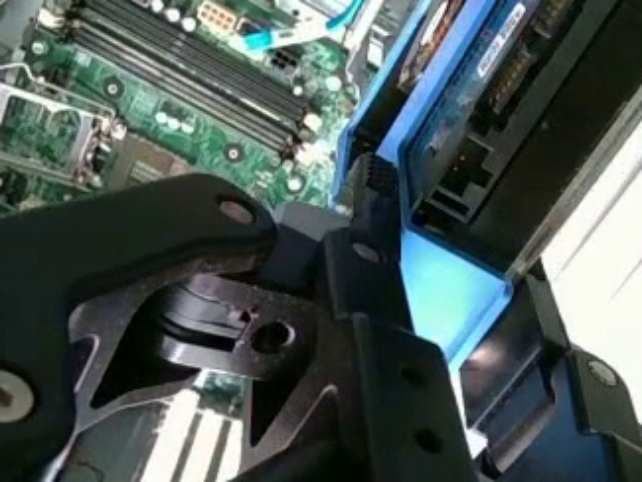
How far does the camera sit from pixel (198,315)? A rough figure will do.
11 centimetres from the camera.
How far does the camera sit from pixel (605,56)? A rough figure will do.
13 centimetres from the camera.
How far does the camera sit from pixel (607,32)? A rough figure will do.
13 centimetres from the camera.
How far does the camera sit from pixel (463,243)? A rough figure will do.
15 centimetres from the camera.
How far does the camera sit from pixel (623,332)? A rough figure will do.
51 centimetres from the camera.
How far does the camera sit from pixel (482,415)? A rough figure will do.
14 centimetres from the camera.
